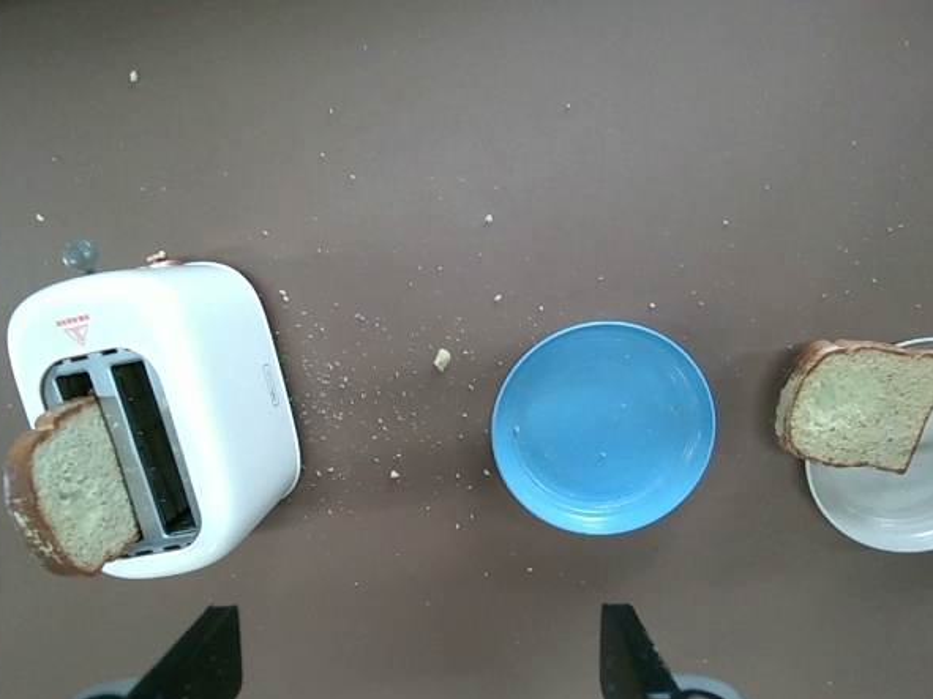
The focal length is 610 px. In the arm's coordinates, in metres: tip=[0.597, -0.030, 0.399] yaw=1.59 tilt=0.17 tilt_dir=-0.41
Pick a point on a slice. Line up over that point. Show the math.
Slice: pixel (65, 485)
Going straight down, the gripper lands at: (481, 347)
Offset right in the image ≈ -0.254 m
Offset up in the image ≈ -0.048 m
Image right, in the arm's axes = (cos(yaw), sin(yaw)) = (cos(1.59), sin(1.59)) = (-0.019, 1.000)
Image up, in the arm's axes = (-sin(yaw), cos(yaw)) = (-1.000, -0.019)
Move = offset right × image right + offset up × image up = -0.254 × (-0.019, 1.000) + (-0.048) × (-1.000, -0.019) = (0.053, -0.253) m
New position = tip + move = (0.597, -0.030) + (0.053, -0.253) = (0.650, -0.283) m
Distance to move = √(0.053² + (-0.253)²) = 0.258 m
Lined up to begin with (within 0.02 m)? 0.258 ≥ 0.02, so no
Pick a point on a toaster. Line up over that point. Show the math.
Toaster: pixel (166, 338)
Going straight down, the gripper lands at: (481, 347)
Offset right in the image ≈ -0.204 m
Offset up in the image ≈ 0.037 m
Image right, in the arm's axes = (cos(yaw), sin(yaw)) = (cos(1.59), sin(1.59)) = (-0.019, 1.000)
Image up, in the arm's axes = (-sin(yaw), cos(yaw)) = (-1.000, -0.019)
Move = offset right × image right + offset up × image up = -0.204 × (-0.019, 1.000) + 0.037 × (-1.000, -0.019) = (-0.033, -0.205) m
New position = tip + move = (0.597, -0.030) + (-0.033, -0.205) = (0.564, -0.235) m
Distance to move = √((-0.033)² + (-0.205)²) = 0.208 m
Lined up to begin with (within 0.02 m)? 0.208 ≥ 0.02, so no
